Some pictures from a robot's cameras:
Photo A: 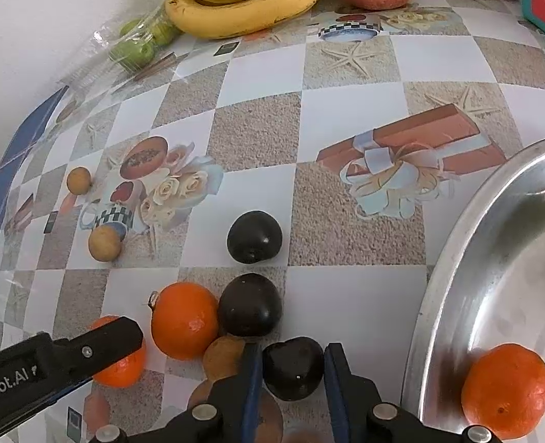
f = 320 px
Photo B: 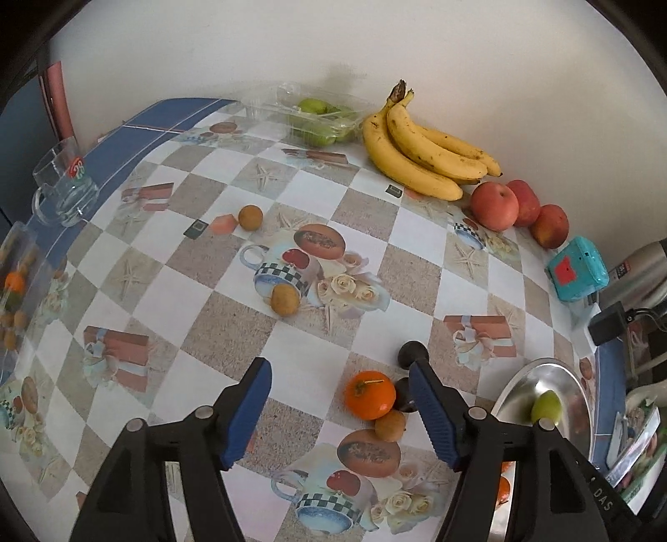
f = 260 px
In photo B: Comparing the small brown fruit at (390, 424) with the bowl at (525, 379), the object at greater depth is the bowl.
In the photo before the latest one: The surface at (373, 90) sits 18.2 centimetres from the camera.
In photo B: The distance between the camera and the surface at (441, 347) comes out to 22.2 centimetres.
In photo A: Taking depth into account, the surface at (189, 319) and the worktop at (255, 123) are 13.3 centimetres apart.
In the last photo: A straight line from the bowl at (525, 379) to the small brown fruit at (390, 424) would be 15.4 centimetres long.
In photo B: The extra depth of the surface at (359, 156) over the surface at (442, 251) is 6.5 centimetres.
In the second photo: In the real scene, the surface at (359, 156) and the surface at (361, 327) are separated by 26.0 centimetres, point to point.
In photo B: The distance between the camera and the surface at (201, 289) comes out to 20.8 centimetres.
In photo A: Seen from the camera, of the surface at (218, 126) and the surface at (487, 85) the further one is the surface at (218, 126).
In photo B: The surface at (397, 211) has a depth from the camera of 28.7 centimetres.
